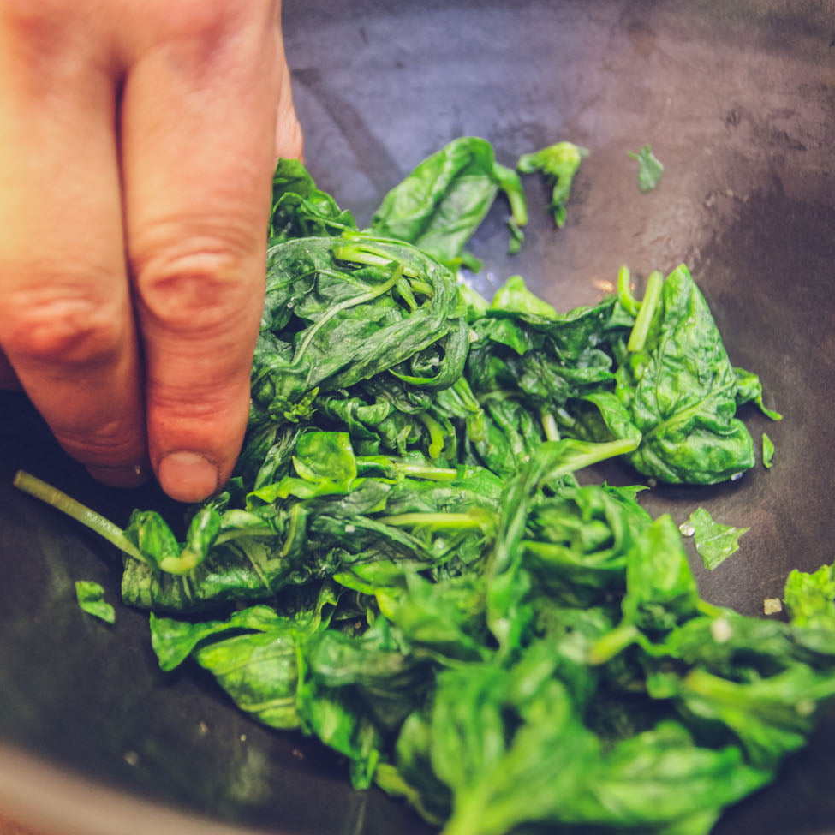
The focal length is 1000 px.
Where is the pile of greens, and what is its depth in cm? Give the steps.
Pixel: (485, 534)
Edges: (271, 215), (727, 801)
Span in pixels = sqrt((727 - 271)**2 + (801 - 215)**2) = 743 px
Real span ~ 14.2 cm
Distance from the camera = focal length * real span / span in pixels = 1000 * 14.2 / 743 = 19.1 cm
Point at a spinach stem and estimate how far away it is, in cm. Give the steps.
Pixel: (76, 511)
Edges: (15, 473), (146, 561)
Span in pixels = sqrt((146 - 15)**2 + (561 - 473)**2) = 158 px
Real span ~ 3.1 cm
Distance from the camera = focal length * real span / span in pixels = 1000 * 3.1 / 158 = 19.6 cm
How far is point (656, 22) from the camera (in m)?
0.25
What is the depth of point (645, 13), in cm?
24.7
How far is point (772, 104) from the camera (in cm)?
23.6
